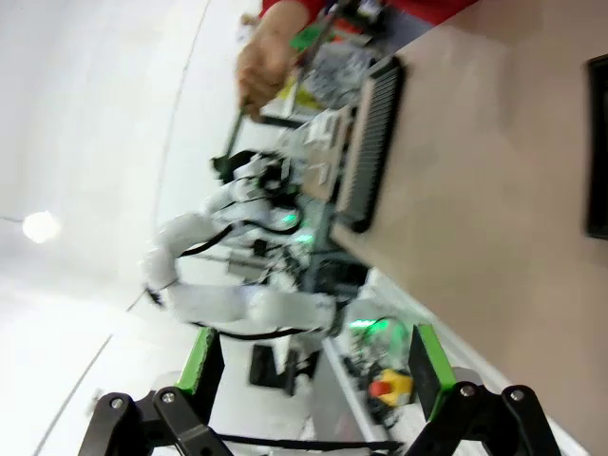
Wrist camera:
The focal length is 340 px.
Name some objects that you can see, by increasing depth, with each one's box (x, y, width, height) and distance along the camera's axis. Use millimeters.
- red emergency stop button: [369, 381, 23, 16], 743 mm
- clear plastic bag: [303, 43, 72, 66], 2449 mm

